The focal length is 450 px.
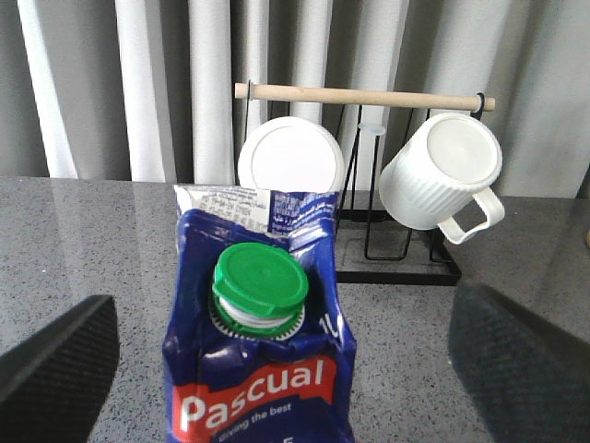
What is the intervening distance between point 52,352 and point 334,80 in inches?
21.34

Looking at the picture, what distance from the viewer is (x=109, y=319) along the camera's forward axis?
0.362ft

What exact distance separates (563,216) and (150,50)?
567 millimetres

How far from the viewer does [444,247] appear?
494 millimetres

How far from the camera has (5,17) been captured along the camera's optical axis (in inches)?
21.43

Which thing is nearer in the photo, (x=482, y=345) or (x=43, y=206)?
(x=482, y=345)

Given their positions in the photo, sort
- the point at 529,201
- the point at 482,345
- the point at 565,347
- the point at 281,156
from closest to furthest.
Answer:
the point at 565,347
the point at 482,345
the point at 281,156
the point at 529,201

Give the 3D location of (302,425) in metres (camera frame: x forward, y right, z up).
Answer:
(0.154, 0.003, -0.074)

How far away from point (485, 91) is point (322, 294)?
19.71 inches

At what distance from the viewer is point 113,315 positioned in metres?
0.114

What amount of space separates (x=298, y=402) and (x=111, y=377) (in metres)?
0.065

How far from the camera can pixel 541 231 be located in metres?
0.575

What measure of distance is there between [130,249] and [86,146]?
19.4cm

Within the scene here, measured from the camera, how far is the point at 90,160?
60.4 cm

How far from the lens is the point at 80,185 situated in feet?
1.940

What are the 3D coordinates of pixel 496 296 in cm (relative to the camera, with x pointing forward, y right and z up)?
(10.3, 4.5, -2.1)

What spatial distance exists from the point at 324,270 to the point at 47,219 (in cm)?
46.4

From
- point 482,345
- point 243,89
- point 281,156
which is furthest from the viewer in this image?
point 243,89

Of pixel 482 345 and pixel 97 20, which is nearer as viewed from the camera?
pixel 482 345

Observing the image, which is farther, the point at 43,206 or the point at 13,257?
the point at 43,206

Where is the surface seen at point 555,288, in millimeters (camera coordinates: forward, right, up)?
(475, 269, -88)

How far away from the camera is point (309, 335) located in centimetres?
14.2

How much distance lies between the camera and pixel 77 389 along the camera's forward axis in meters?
0.095
